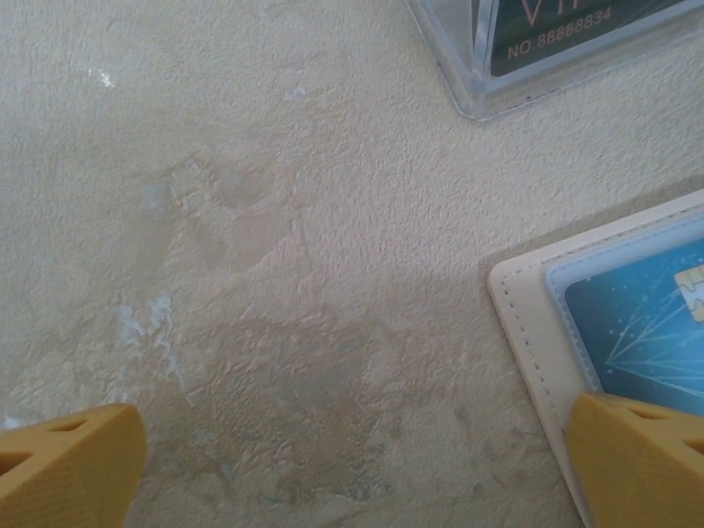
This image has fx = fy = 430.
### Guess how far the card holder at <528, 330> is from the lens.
9.9 centimeters

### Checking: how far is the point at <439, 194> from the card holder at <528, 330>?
3.8 centimeters

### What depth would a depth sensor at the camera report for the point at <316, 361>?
10.1 centimeters

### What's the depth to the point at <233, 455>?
9.9 centimeters

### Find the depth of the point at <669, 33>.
10.6 centimeters

